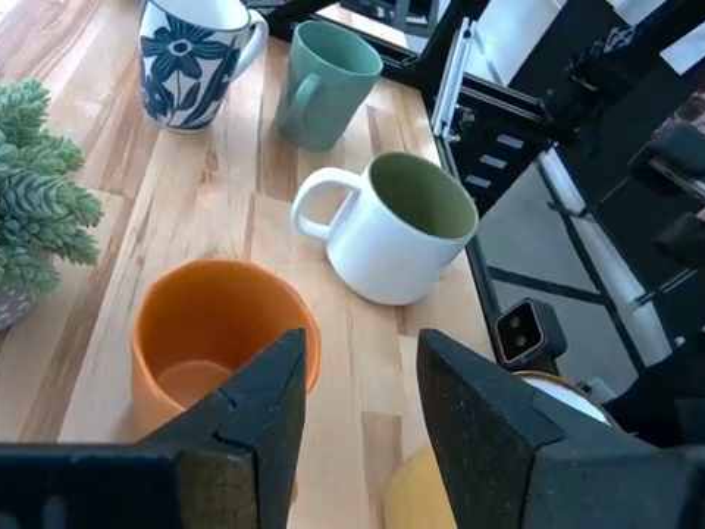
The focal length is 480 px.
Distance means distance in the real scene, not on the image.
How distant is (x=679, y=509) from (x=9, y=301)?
280 millimetres

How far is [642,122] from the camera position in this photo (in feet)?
7.474

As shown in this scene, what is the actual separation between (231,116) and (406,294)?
10.14 inches

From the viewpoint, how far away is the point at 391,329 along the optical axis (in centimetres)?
39.0

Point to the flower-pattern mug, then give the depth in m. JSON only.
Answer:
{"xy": [193, 55], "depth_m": 0.371}

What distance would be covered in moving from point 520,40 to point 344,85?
320.0 centimetres

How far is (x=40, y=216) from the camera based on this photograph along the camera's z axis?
0.202 meters

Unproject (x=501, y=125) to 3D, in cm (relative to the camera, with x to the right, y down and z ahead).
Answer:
(23.0, -21.6, 75.4)

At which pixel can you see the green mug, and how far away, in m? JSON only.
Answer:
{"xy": [325, 81], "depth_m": 0.434}

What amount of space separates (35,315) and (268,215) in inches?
7.70

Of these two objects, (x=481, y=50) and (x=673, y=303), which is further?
(x=481, y=50)

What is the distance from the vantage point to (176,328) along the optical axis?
260 mm

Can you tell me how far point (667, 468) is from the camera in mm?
42

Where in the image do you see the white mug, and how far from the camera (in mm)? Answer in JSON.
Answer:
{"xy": [388, 222], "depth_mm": 341}

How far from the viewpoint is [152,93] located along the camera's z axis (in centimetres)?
40.1

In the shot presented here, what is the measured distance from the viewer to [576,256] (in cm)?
245.4

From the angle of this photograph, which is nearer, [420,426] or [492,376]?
[492,376]

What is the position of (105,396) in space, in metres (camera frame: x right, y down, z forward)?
(-0.143, 0.076, 0.265)

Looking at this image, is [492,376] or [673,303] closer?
[492,376]

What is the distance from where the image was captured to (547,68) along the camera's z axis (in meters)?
2.854
